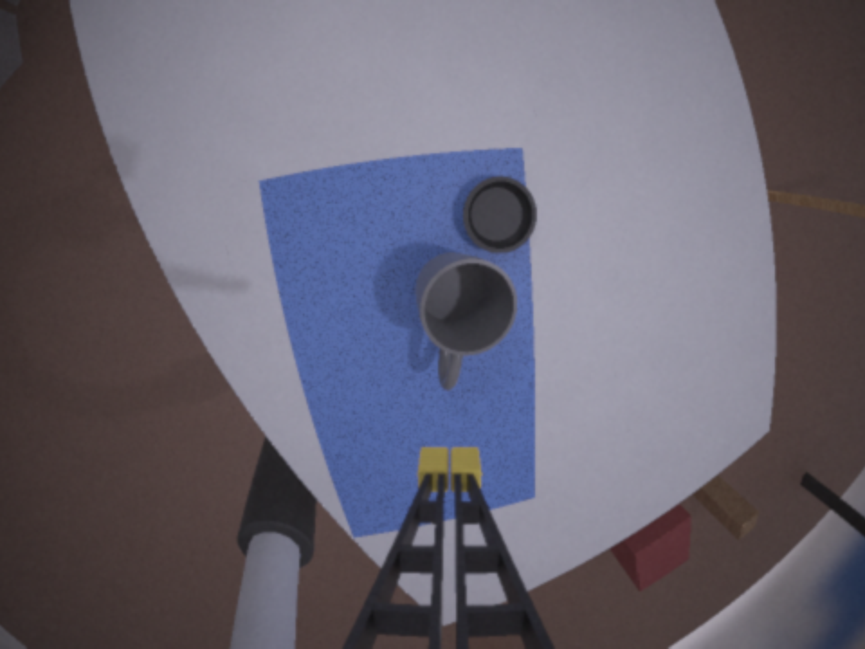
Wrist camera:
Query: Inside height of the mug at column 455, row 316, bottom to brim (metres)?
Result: about 0.061 meters
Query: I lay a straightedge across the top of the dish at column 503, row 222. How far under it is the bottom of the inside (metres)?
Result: about 0.010 meters
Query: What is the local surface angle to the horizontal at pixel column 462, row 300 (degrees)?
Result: about 0°
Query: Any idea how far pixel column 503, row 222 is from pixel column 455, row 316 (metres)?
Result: about 0.091 meters
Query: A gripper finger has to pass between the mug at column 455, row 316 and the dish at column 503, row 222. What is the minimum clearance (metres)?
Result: about 0.009 meters
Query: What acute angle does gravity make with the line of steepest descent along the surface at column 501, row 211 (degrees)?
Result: about 90°
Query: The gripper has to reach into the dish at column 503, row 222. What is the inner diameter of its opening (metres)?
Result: about 0.056 meters
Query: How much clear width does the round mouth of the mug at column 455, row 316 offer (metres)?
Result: about 0.066 meters
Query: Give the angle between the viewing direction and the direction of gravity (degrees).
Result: about 21°
